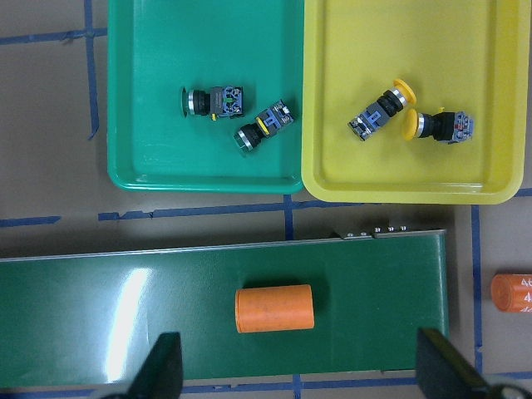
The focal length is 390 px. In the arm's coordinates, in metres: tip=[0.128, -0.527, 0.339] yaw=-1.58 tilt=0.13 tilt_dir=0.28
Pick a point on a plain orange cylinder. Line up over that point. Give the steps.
Plain orange cylinder: at (270, 307)
Where the gripper would land: (288, 254)
Gap right in the picture: about -0.021 m
Gap up in the picture: about -0.053 m
Picture right, in the arm's axes = (cos(yaw), sin(yaw)) = (cos(-1.58), sin(-1.58)) = (-0.009, -1.000)
Picture up, in the arm's axes = (-sin(yaw), cos(yaw)) = (1.000, -0.009)
Move = gap right * picture right + gap up * picture up = -0.021 * (-0.009, -1.000) + (-0.053) * (1.000, -0.009) = (-0.053, 0.021) m
New position = tip + move = (0.128, -0.527) + (-0.053, 0.021) = (0.075, -0.506) m
Length of the move = sqrt((-0.053)^2 + 0.021^2) = 0.057 m
Already lined up (within 0.02 m)? 0.057 >= 0.02, so no
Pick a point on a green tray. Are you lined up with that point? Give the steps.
Green tray: at (169, 46)
Where the gripper would land: (288, 254)
Gap right in the picture: about -0.146 m
Gap up in the picture: about 0.261 m
Picture right, in the arm's axes = (cos(yaw), sin(yaw)) = (cos(-1.58), sin(-1.58)) = (-0.009, -1.000)
Picture up, in the arm's axes = (-sin(yaw), cos(yaw)) = (1.000, -0.009)
Move = gap right * picture right + gap up * picture up = -0.146 * (-0.009, -1.000) + 0.261 * (1.000, -0.009) = (0.262, 0.144) m
New position = tip + move = (0.128, -0.527) + (0.262, 0.144) = (0.390, -0.383) m
Length of the move = sqrt(0.262^2 + 0.144^2) = 0.299 m
Lined up (within 0.02 m)? 0.299 >= 0.02, so no
